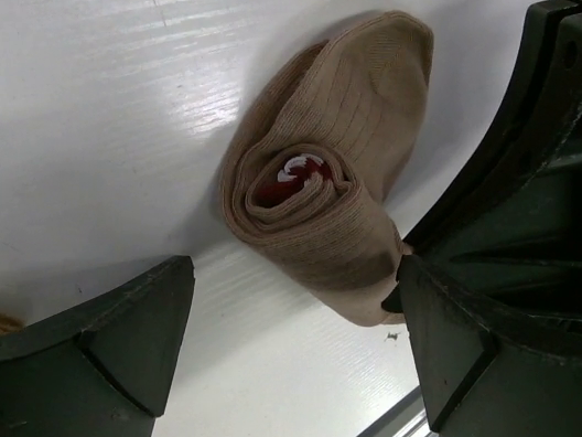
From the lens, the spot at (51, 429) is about 72 mm away.
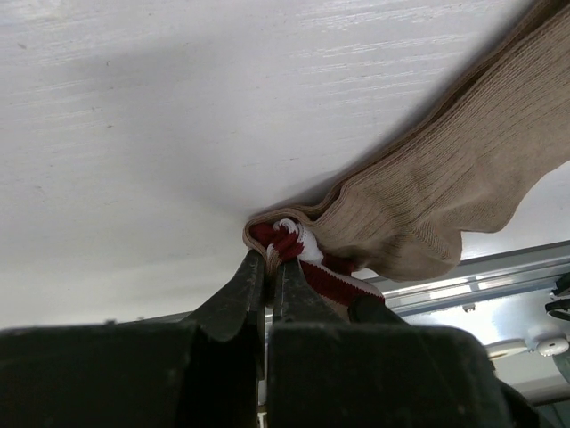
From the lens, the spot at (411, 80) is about 100 mm away.
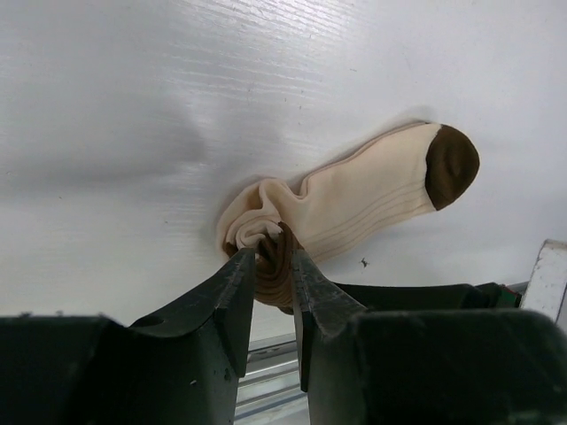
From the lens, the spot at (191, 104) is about 164 mm away.
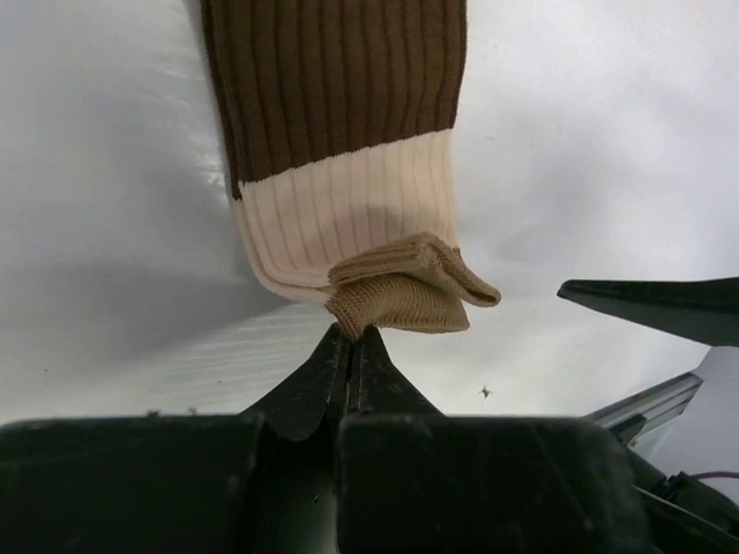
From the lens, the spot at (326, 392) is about 88 mm away.
